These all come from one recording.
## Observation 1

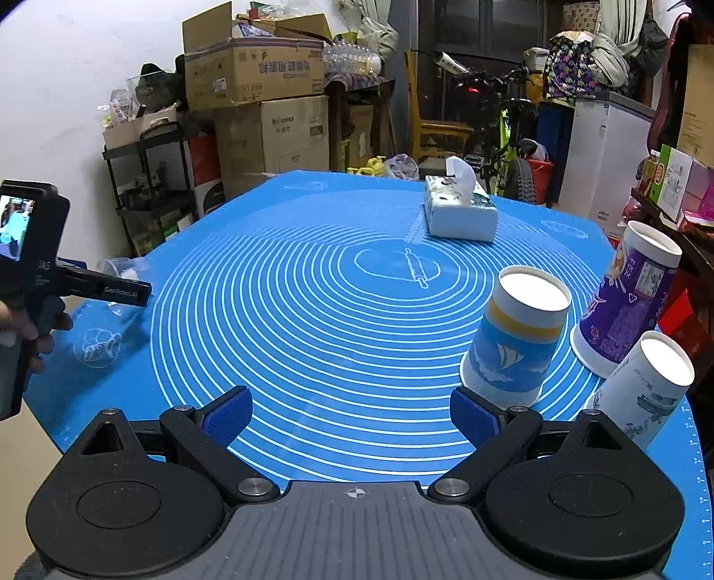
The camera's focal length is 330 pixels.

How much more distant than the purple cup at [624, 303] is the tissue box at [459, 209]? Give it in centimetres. Around 20.1 cm
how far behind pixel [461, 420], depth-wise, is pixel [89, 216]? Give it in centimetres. Around 84.3 cm
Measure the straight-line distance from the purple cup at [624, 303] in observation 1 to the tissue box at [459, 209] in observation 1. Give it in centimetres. Around 25.1 cm
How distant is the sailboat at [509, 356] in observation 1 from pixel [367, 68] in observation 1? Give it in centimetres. Around 171.6 cm
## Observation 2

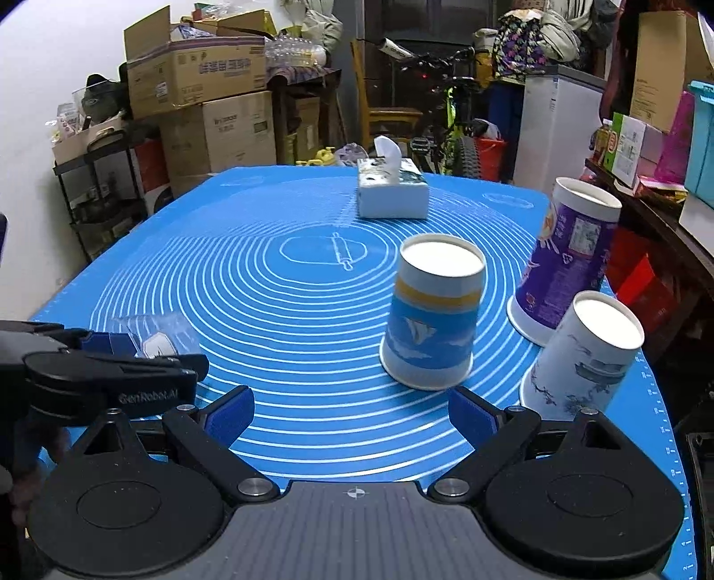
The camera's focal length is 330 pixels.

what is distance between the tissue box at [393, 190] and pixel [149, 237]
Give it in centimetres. Around 36.2 cm
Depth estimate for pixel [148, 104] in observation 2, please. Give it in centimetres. Around 76.7 cm
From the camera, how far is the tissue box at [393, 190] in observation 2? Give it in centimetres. Around 40.2 cm
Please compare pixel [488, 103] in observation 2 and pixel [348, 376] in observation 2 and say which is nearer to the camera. Pixel [348, 376] in observation 2
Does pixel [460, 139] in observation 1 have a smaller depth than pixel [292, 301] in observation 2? No
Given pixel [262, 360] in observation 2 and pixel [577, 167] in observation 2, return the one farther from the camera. Pixel [577, 167] in observation 2
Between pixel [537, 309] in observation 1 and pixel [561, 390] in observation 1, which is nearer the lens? Pixel [537, 309] in observation 1
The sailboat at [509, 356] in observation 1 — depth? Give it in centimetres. Around 19.8 cm
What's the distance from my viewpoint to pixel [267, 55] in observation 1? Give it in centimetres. Around 80.7 cm
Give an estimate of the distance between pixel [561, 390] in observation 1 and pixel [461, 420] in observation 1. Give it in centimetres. Around 16.3 cm
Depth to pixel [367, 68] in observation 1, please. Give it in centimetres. Around 135.7 cm
